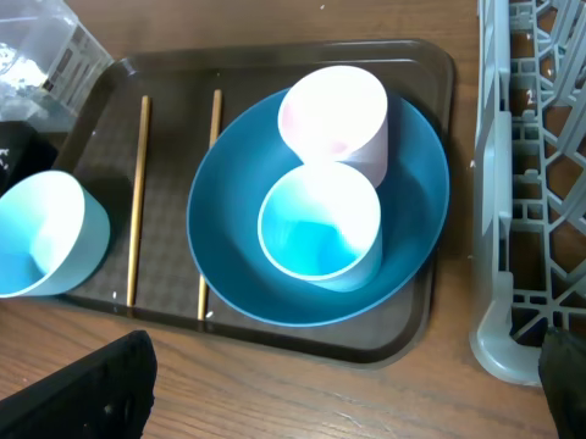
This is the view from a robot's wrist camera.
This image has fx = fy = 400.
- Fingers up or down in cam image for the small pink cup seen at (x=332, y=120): up
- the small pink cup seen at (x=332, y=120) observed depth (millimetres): 289
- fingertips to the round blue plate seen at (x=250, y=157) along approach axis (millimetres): 265
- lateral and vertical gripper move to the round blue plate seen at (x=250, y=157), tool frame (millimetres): left by 78; down by 26
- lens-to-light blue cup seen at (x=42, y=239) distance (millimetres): 395
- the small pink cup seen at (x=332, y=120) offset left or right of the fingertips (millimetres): left by 5
